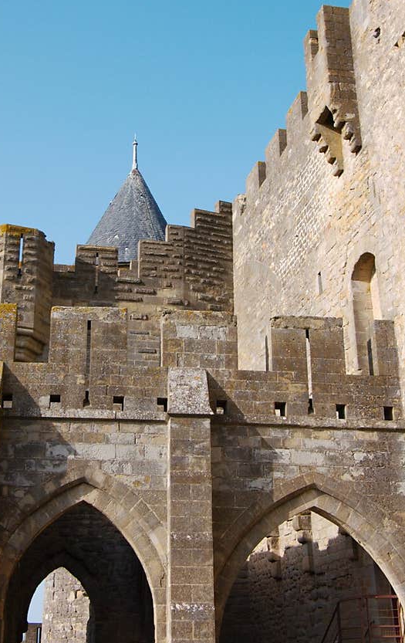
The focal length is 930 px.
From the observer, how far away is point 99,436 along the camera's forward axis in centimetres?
966

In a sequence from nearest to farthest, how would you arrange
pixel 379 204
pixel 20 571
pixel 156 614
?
pixel 156 614 → pixel 379 204 → pixel 20 571

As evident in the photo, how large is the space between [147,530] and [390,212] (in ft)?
14.7

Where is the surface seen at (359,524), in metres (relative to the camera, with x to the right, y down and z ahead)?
(1.62, 2.10, 9.72)

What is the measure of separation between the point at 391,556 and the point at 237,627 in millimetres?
5949

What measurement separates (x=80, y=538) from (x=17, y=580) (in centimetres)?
146

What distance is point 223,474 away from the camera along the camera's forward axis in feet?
31.7

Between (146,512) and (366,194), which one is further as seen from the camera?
(366,194)

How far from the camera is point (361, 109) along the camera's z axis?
38.3 ft

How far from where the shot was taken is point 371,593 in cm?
1091

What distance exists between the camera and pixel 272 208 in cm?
1550

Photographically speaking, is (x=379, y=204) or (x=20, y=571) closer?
(x=379, y=204)

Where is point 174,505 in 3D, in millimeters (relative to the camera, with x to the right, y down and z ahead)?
(-275, 1801, 9132)

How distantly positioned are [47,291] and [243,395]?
19.5ft

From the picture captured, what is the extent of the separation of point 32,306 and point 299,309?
4131mm

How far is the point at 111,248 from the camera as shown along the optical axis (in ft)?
54.6

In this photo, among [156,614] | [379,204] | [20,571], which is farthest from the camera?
[20,571]

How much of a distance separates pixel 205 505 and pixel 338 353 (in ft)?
7.82

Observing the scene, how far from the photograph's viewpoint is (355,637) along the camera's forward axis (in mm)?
11077

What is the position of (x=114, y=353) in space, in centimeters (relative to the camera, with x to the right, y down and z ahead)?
(-96, 35, 1002)

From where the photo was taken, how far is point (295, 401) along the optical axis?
10115 mm

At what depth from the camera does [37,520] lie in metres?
9.37

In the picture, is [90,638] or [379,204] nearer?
[379,204]
